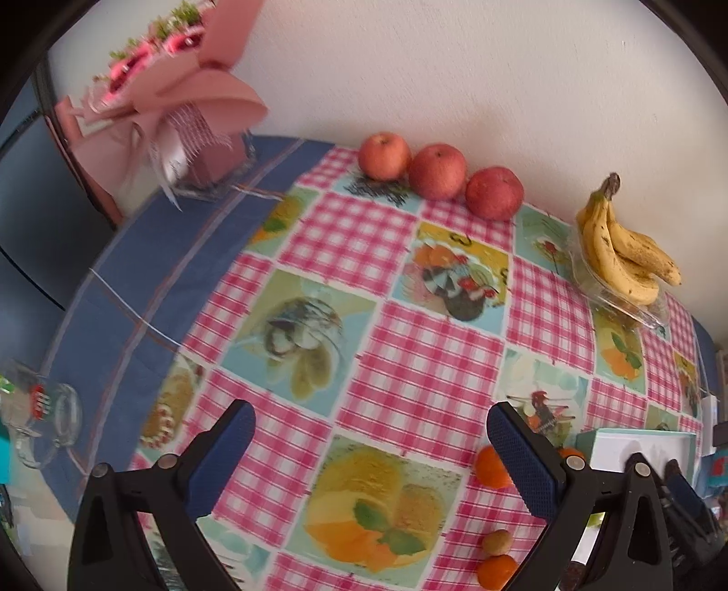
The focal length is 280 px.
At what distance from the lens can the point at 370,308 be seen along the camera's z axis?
257 mm

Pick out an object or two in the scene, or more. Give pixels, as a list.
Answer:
- bouquet (173, 85)

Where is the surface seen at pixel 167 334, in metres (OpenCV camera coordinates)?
(-0.211, 0.015, 0.238)

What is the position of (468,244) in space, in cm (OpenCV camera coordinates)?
(11.4, -8.7, 29.8)

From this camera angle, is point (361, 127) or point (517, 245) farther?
point (361, 127)

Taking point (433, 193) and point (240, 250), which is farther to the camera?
point (433, 193)

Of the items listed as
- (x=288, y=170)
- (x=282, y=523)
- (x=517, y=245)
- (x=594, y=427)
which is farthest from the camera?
(x=288, y=170)

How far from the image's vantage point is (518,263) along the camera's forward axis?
29.2 centimetres

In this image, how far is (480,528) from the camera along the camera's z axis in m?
0.174

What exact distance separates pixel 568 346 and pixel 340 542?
28.7 centimetres

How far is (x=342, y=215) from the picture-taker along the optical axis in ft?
1.003

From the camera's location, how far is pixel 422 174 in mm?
301

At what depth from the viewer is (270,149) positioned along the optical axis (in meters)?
0.384

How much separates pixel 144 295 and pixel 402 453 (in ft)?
1.089

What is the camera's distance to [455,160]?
0.285m

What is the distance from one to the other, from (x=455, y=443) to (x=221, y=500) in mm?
205

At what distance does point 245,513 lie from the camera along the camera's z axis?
6.81 inches

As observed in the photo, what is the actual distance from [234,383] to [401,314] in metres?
0.165
